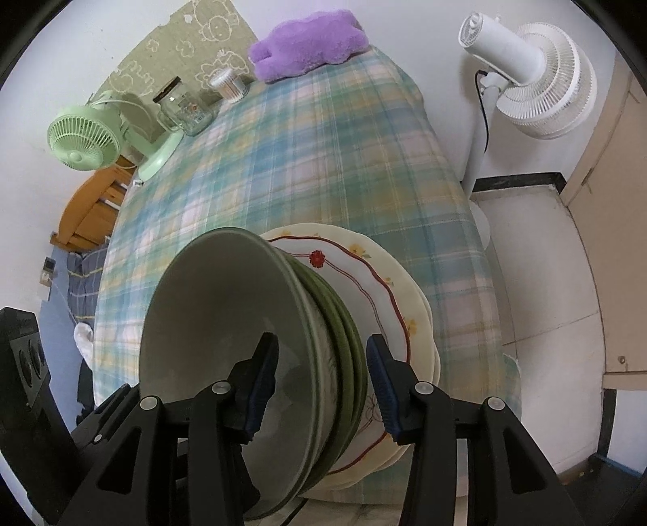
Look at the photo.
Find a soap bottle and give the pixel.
not in the image
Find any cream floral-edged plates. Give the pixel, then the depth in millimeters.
(388, 291), 147 millimetres
